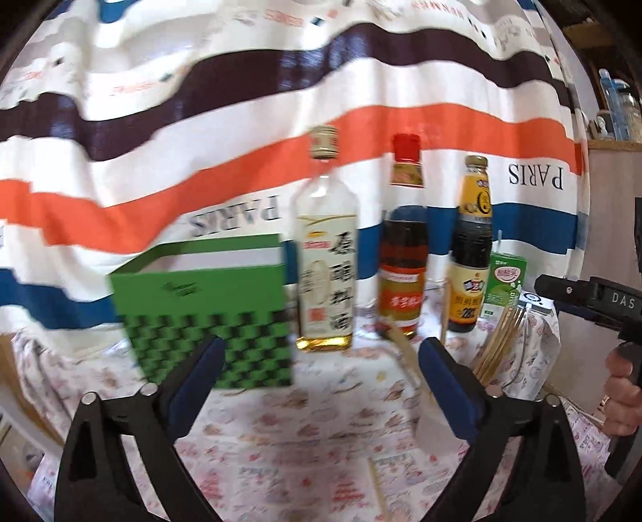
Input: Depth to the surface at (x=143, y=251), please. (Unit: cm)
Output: around 24.1 centimeters
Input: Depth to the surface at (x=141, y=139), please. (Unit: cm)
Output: around 19.2 centimeters
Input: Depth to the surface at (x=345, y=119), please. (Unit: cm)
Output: around 24.6 centimeters
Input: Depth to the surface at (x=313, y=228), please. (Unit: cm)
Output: around 23.9 centimeters
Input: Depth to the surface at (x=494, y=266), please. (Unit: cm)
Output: around 31.3 centimeters
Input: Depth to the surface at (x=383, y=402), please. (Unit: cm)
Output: around 29.0 centimeters
